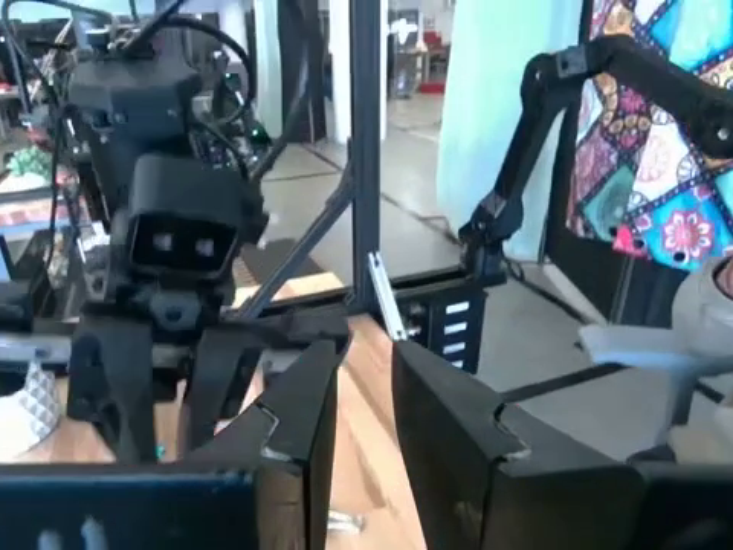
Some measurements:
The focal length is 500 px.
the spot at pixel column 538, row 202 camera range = 2.965 m.
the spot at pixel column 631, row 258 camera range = 2.210 m.
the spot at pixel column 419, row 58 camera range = 5.597 m.
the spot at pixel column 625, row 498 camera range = 0.040 m.
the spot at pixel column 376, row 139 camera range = 0.740 m.
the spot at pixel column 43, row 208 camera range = 1.497 m.
